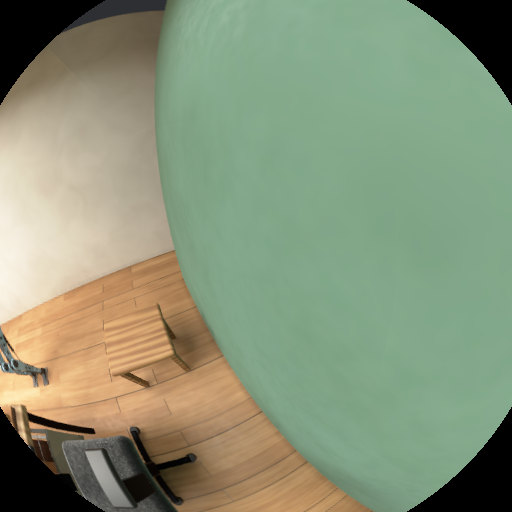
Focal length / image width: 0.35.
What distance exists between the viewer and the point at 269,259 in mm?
213

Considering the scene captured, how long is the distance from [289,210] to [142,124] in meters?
1.807

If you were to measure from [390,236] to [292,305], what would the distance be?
141 mm

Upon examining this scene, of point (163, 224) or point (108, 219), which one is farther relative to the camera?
point (163, 224)

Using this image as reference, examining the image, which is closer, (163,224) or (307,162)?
(307,162)

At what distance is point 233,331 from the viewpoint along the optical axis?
0.533 meters

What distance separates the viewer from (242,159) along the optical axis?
0.188 m

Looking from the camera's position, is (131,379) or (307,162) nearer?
(307,162)

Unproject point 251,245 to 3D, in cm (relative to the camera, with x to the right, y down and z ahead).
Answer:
(-0.6, -1.4, 23.9)

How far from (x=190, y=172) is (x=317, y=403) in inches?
21.82

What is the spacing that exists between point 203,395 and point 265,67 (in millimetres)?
1461

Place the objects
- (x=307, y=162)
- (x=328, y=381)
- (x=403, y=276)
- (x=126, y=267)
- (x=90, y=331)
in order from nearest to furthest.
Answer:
(x=403, y=276), (x=307, y=162), (x=328, y=381), (x=90, y=331), (x=126, y=267)

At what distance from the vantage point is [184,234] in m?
0.721

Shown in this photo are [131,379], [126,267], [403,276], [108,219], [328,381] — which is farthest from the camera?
[126,267]

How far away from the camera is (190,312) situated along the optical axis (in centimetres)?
146.0

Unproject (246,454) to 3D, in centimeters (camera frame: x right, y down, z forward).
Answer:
(-6.0, 125.4, 62.3)

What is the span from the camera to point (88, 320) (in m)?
1.163

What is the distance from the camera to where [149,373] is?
0.979 meters

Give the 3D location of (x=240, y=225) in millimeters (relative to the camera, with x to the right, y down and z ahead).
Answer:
(-22, -43, 248)

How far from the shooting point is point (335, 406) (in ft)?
0.597

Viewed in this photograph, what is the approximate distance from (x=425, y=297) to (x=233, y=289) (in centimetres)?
34.0

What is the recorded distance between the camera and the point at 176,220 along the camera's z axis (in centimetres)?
83.1

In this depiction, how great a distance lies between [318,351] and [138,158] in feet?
6.215
